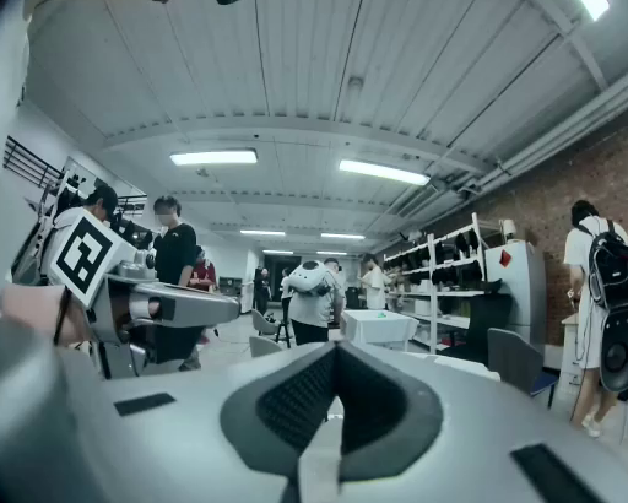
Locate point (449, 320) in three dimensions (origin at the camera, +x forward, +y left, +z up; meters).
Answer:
(2.155, -1.948, -1.039)

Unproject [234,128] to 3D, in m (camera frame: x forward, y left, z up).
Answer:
(1.747, 0.898, 1.324)

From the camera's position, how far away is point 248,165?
275.3cm

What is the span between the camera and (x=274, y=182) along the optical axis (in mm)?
3228

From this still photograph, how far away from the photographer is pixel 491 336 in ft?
2.65

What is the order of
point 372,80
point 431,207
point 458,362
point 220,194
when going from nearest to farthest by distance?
point 458,362 → point 372,80 → point 431,207 → point 220,194

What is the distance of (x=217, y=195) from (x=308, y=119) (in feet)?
8.85

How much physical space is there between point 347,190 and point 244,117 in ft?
7.04

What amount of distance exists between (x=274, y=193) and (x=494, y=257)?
3751 mm

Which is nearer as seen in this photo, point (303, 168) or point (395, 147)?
point (395, 147)

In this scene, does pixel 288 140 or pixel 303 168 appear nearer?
pixel 288 140

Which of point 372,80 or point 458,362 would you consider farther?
point 372,80

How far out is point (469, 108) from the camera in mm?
1224

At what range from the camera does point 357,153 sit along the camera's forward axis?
7.608ft

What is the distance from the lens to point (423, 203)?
287.3cm

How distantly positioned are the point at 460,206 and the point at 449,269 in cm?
127.1

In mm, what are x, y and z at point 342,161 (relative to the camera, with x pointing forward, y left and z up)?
(1967, -311, 1040)

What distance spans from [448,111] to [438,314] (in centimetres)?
287.0

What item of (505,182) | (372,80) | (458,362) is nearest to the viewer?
(458,362)

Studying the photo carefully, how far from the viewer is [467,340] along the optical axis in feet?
4.86

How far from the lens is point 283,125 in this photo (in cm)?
177.1

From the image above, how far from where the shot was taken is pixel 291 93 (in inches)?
60.12

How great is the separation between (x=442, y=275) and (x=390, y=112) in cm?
234.6
